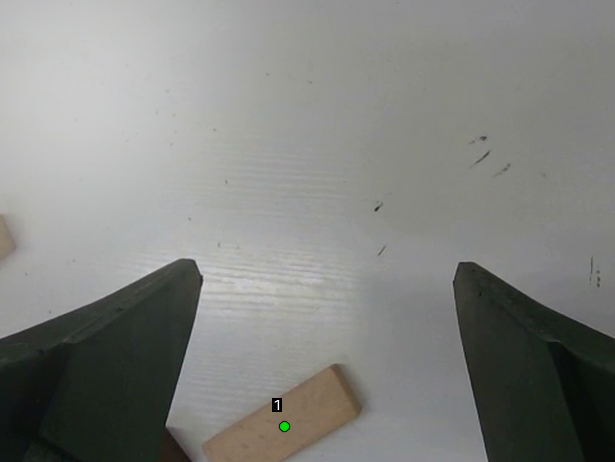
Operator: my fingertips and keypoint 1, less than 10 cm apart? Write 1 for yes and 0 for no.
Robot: 0
